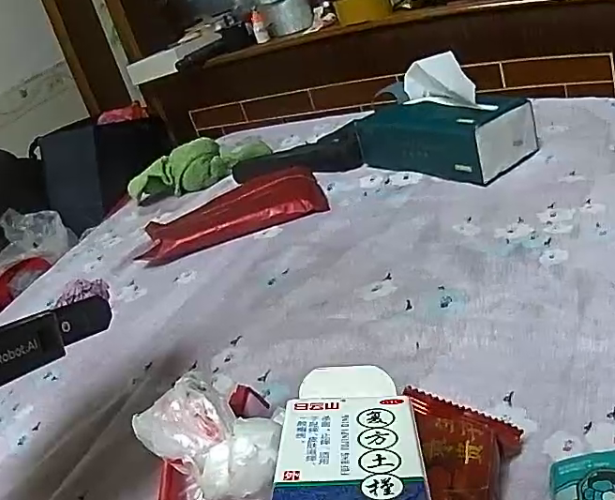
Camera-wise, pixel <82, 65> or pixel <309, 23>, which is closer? Pixel <309, 23>
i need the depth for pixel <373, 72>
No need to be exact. ~1.1m
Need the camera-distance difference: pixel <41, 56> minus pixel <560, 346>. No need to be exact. ~1.4m
